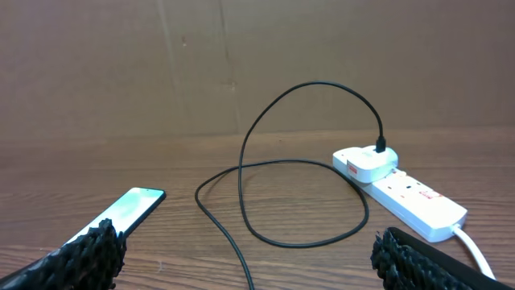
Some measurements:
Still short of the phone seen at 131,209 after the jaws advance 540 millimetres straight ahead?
No.
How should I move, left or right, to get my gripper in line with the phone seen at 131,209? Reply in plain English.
The phone seen at 131,209 lies to the gripper's left.
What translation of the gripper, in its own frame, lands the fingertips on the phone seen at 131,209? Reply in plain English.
Move the gripper 196 millimetres to the left, 192 millimetres down and 256 millimetres forward.
